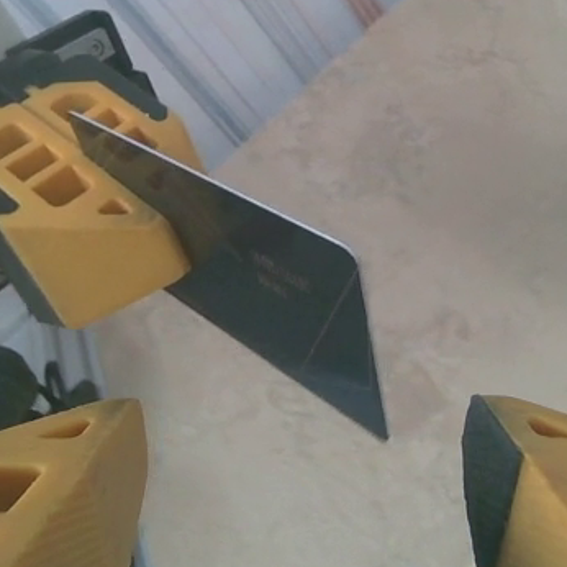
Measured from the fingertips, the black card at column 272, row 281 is 0.035 meters away.
